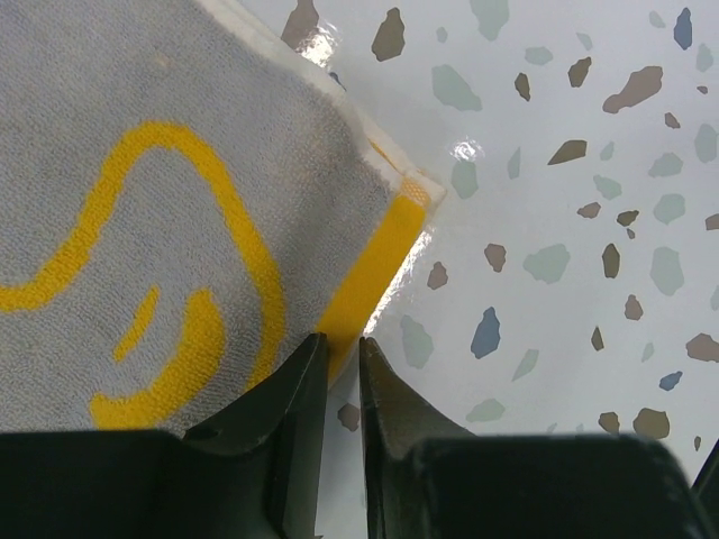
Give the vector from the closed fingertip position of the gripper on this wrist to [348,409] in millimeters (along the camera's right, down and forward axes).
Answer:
(2, 25, 11)

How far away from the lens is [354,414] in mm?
160

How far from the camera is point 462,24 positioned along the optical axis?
6.23 inches

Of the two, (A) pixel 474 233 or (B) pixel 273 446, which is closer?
(B) pixel 273 446

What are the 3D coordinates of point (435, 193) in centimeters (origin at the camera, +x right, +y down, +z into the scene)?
(2.5, -2.9, 16.0)

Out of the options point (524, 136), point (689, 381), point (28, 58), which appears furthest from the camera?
point (689, 381)

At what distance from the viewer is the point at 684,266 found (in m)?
0.184

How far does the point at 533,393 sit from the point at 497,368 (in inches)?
0.76

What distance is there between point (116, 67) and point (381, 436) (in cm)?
13.5

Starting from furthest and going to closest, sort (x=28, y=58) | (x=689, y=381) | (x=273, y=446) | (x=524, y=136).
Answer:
(x=689, y=381)
(x=524, y=136)
(x=28, y=58)
(x=273, y=446)

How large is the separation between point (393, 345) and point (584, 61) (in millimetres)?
133

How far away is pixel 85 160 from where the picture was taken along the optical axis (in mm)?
133

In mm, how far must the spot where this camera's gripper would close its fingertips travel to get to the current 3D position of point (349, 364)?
13

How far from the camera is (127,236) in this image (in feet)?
0.448

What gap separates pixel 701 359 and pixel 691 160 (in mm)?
86

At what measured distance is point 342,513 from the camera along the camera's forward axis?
0.530ft

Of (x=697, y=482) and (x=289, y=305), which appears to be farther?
(x=697, y=482)

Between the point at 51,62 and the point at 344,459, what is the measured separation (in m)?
0.160

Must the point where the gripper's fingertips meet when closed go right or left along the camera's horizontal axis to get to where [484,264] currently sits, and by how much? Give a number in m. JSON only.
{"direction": "right", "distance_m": 0.053}

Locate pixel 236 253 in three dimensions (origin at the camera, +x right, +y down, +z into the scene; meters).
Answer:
(-0.043, -0.007, 0.144)

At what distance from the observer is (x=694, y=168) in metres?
0.182

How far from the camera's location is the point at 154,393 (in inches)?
5.54

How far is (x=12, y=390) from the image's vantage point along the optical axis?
0.133 meters

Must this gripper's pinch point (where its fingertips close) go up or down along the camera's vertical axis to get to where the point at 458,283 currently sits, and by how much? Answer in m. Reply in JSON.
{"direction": "up", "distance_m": 0.020}

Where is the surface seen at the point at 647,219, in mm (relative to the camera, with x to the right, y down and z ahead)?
(116, -22, 179)

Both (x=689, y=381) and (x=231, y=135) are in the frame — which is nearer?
(x=231, y=135)

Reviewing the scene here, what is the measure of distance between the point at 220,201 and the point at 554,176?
0.124 meters
